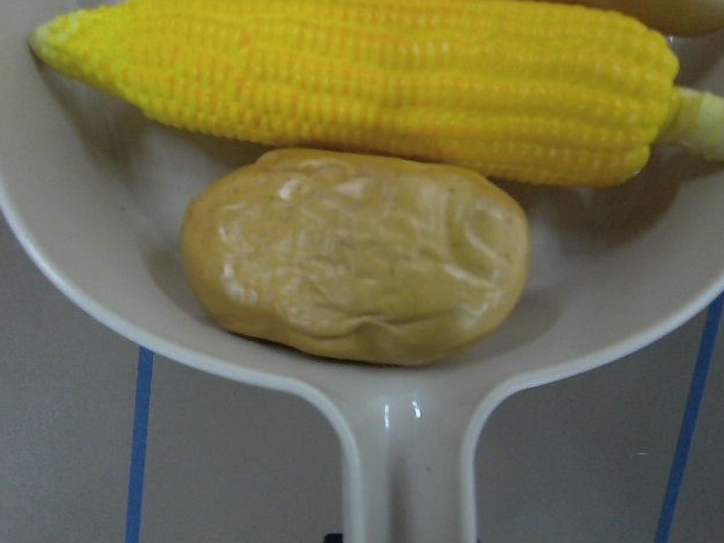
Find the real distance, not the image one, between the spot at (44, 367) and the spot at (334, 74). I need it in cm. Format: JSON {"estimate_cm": 33.0}
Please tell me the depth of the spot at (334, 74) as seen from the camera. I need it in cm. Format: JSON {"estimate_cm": 14.6}
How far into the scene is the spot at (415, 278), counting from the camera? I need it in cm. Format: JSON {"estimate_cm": 13.4}
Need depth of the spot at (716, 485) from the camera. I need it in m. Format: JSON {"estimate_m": 0.382}
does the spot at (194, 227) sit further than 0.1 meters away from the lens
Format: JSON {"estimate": true}
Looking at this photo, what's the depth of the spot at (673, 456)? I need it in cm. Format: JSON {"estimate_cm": 37.8}
